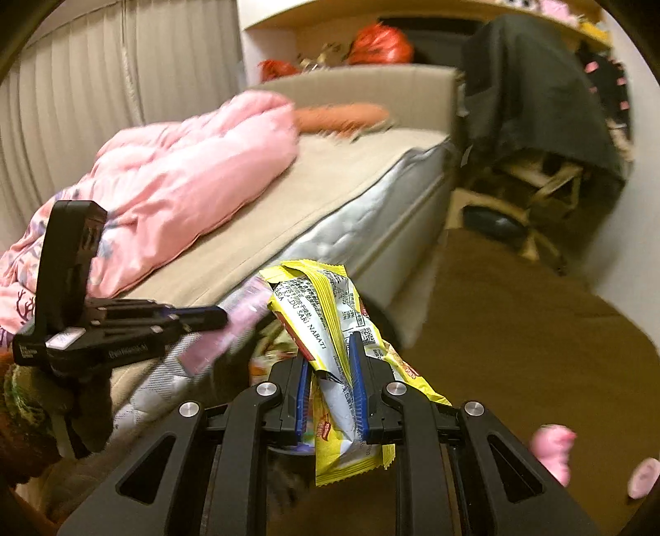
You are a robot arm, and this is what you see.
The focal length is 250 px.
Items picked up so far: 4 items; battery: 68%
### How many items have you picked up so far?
I have picked up 4 items so far.

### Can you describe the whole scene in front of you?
I'm in a bedroom with a bed that has a pink blanket on it, and my gripper is holding a yellow and white snack wrapper. A second black gripper is visible on the left, and a few small pink things are on the brown floor. At the back, a dark cloth is draped over something near a shelf.

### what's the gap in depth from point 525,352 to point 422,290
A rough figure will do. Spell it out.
seventy-seven centimetres

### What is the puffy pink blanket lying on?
The pink blanket is lying on the bed.

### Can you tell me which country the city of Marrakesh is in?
Marrakesh is in Morocco.

